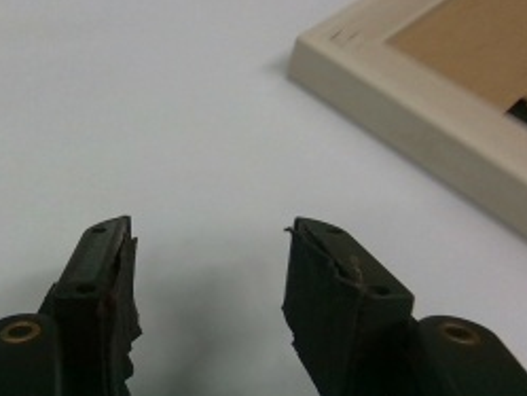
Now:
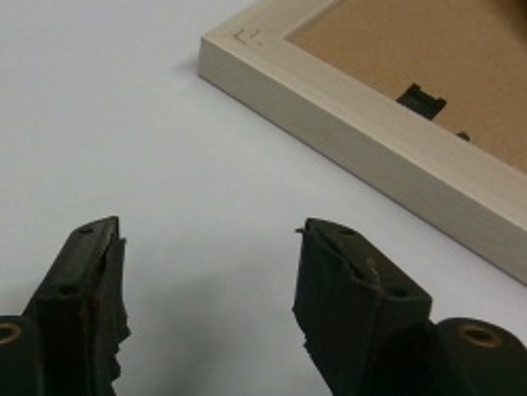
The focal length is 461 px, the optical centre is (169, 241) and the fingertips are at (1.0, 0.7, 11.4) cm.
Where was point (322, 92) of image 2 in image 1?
[421, 100]
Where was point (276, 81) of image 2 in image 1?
[373, 86]
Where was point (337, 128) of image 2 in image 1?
[439, 140]
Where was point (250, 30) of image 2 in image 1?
[349, 32]
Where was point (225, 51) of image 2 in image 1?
[319, 53]
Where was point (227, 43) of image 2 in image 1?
[323, 44]
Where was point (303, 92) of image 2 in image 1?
[401, 99]
